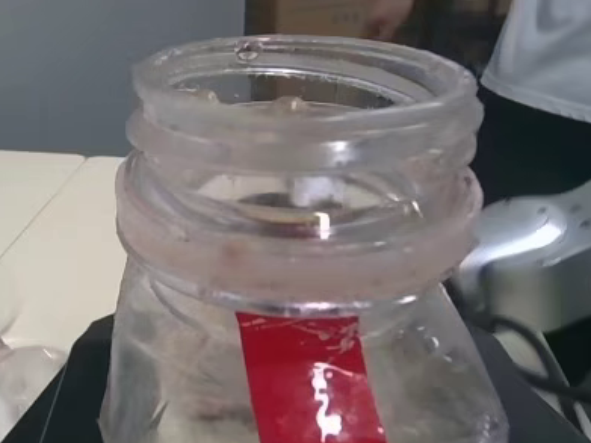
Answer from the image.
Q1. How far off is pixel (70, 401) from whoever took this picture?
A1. 0.064 meters

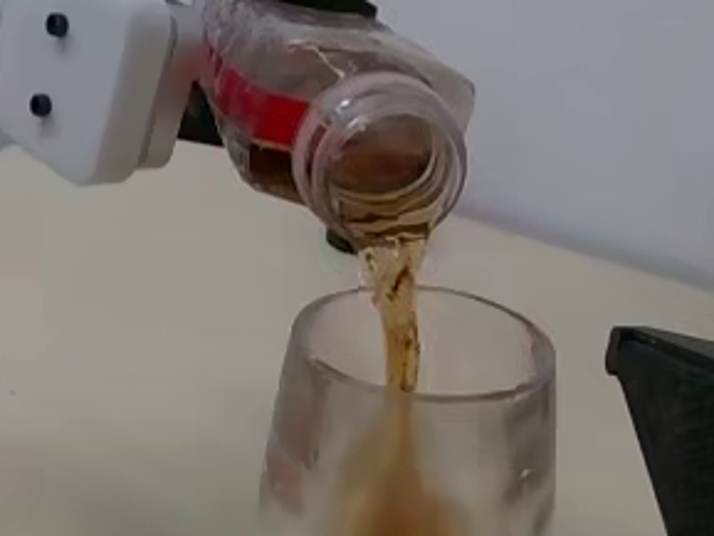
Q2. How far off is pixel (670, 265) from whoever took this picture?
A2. 0.700 meters

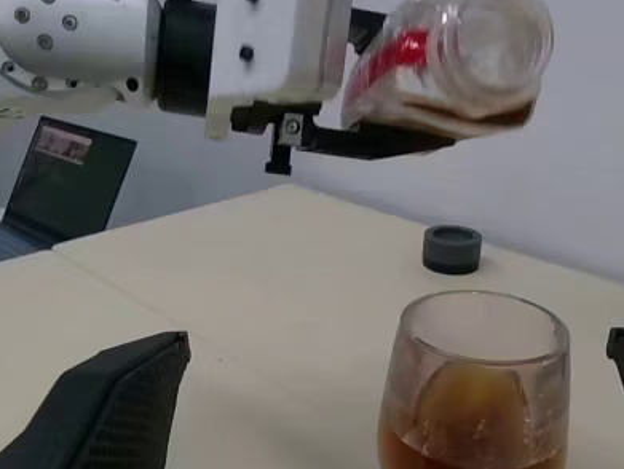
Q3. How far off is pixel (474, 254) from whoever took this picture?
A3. 0.664 meters

